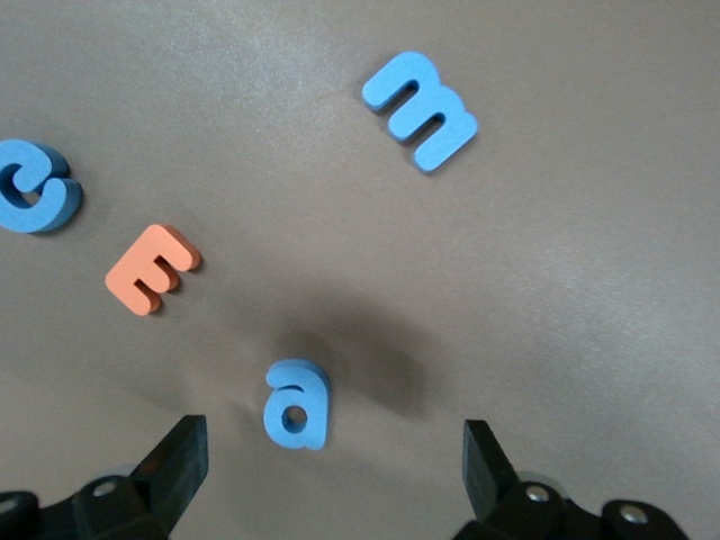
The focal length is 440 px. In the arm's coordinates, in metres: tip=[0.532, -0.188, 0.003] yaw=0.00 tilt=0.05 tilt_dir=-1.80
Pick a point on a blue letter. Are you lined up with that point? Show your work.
Blue letter: pixel (30, 168)
Going straight down, the gripper lands at: (337, 428)
Gap right in the image ≈ -0.104 m
Gap up in the image ≈ 0.103 m
Image right, in the arm's axes = (cos(yaw), sin(yaw)) = (cos(0.00), sin(0.00)) = (1.000, 0.000)
Image up, in the arm's axes = (-sin(yaw), cos(yaw)) = (0.000, 1.000)
Move = gap right × image right + gap up × image up = -0.104 × (1.000, 0.000) + 0.103 × (0.000, 1.000) = (-0.104, 0.103) m
New position = tip + move = (0.532, -0.188) + (-0.104, 0.103) = (0.428, -0.085) m
Length of the move = √((-0.104)² + 0.103²) = 0.146 m
Lined up (within 0.02 m)? 0.146 ≥ 0.02, so no
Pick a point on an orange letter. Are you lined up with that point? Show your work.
Orange letter: pixel (143, 272)
Going straight down, the gripper lands at: (337, 428)
Gap right in the image ≈ -0.067 m
Gap up in the image ≈ 0.065 m
Image right, in the arm's axes = (cos(yaw), sin(yaw)) = (cos(0.00), sin(0.00)) = (1.000, 0.000)
Image up, in the arm's axes = (-sin(yaw), cos(yaw)) = (0.000, 1.000)
Move = gap right × image right + gap up × image up = -0.067 × (1.000, 0.000) + 0.065 × (0.000, 1.000) = (-0.067, 0.065) m
New position = tip + move = (0.532, -0.188) + (-0.067, 0.065) = (0.465, -0.123) m
Length of the move = √((-0.067)² + 0.065²) = 0.093 m
Lined up (within 0.02 m)? 0.093 ≥ 0.02, so no
